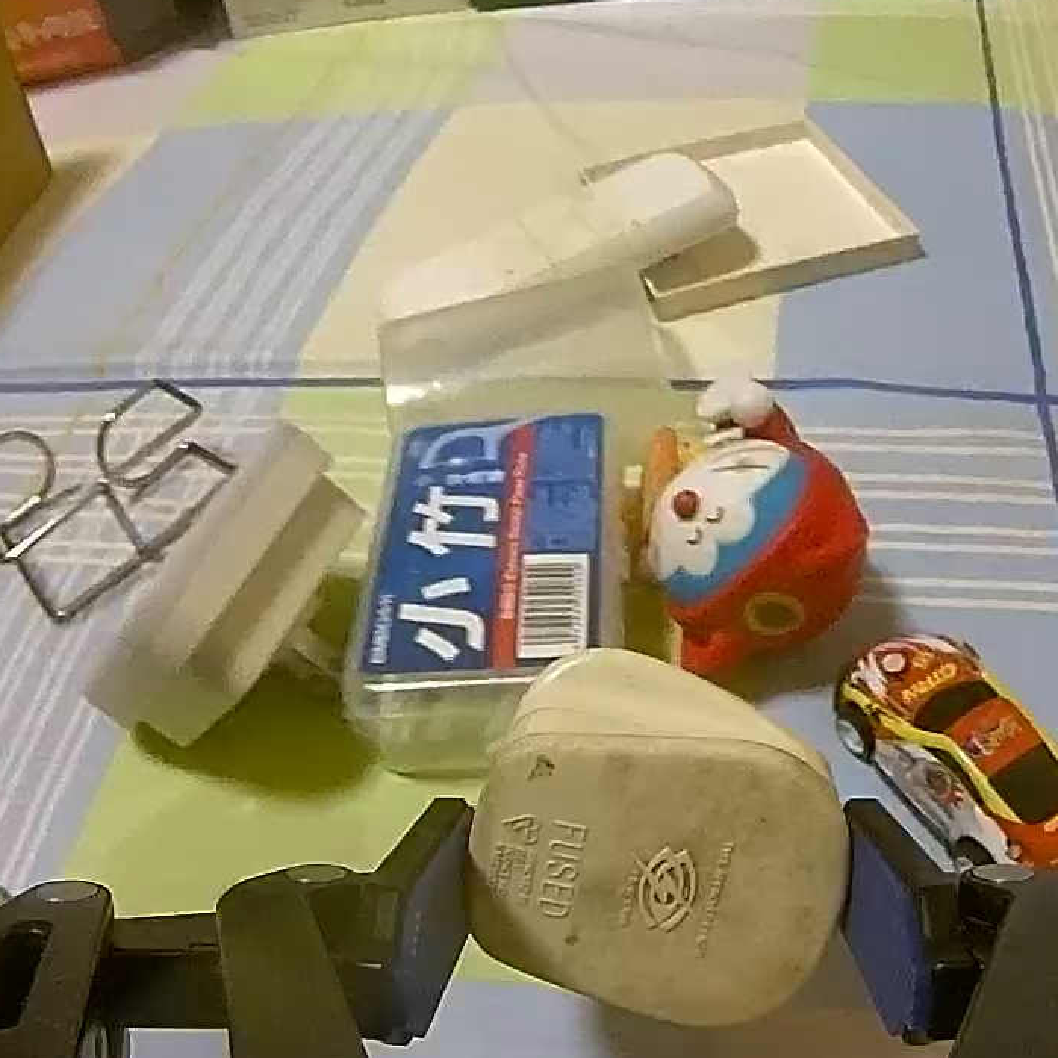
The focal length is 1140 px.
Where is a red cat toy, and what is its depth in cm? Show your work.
Pixel: (753, 550)
Opposite edges: (710, 440), (797, 645)
Size in pixels = √((797 - 710)² + (645 - 440)²) = 223 px
Real size ≈ 4.6 cm
Depth = focal length × real size / size in pixels = 1140 × 4.6 / 223 = 23.5 cm
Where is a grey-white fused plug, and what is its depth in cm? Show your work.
Pixel: (651, 854)
Opposite edges: (606, 1007), (713, 684)
Size in pixels = √((713 - 606)² + (1007 - 684)²) = 340 px
Real size ≈ 4.1 cm
Depth = focal length × real size / size in pixels = 1140 × 4.1 / 340 = 13.7 cm
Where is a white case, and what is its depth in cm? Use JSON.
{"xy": [677, 209], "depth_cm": 32.8}
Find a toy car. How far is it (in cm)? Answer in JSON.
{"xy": [969, 753], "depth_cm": 20.4}
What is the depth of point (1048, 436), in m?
0.29
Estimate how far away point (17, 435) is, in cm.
32.9
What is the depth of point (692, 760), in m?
0.12
